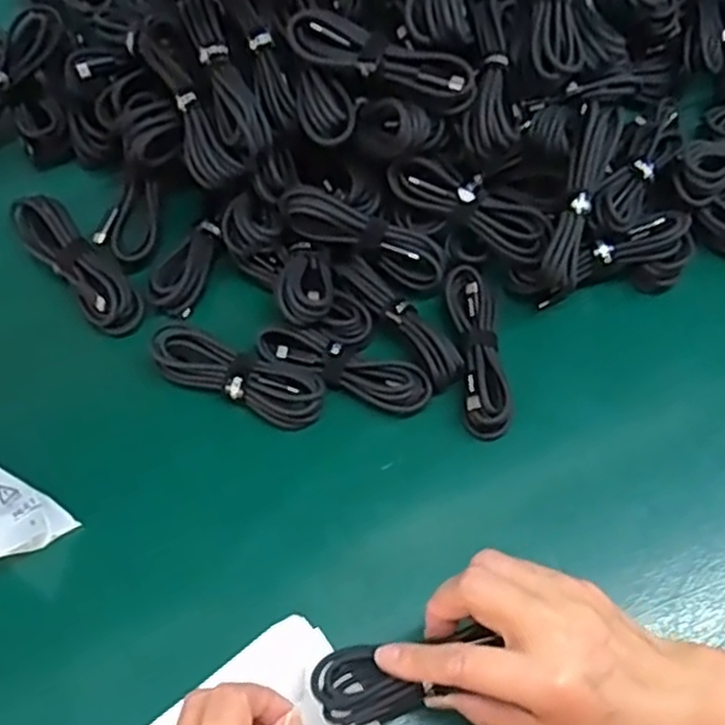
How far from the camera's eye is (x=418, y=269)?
516 millimetres

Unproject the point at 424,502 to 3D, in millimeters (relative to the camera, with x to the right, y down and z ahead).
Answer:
(39, 88, 452)

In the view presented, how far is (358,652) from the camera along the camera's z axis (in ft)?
1.125

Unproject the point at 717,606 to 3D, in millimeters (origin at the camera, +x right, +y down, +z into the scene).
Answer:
(208, 143, 412)

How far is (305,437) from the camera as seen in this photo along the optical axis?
18.87 inches

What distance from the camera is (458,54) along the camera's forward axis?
49.9 cm

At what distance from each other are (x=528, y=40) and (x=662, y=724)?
409mm

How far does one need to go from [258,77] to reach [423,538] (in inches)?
11.67

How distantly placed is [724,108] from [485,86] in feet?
0.716

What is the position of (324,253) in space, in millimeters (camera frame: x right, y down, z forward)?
(-23, -63, 523)

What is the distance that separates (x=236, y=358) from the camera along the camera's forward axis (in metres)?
0.489

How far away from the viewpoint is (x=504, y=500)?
45.2 cm

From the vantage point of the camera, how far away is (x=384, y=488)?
0.460m

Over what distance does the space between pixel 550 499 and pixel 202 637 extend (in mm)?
227

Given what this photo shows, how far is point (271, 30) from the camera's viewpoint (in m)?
0.519

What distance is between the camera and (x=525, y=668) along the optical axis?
29.9 cm
